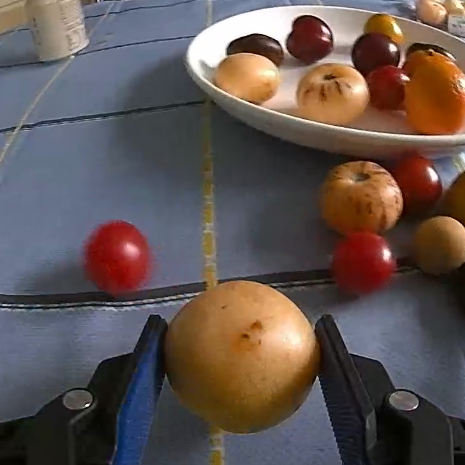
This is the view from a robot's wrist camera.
Imagine a barrier running down the right edge of the frame. Which would be nearer to it sideways, the pale can near <52, 6> or the large tan fruit near <241, 350>? the large tan fruit
Someone faces the lens and wants the pale can near <52, 6>. Starting from the large tan fruit near <241, 350>, which way should they reach, their left or right? right
A laser rangefinder at the camera fires one pulse that strikes both the large tan fruit near <241, 350> and the pale can near <52, 6>. Does the reflection off the large tan fruit near <241, 350> come back later? no
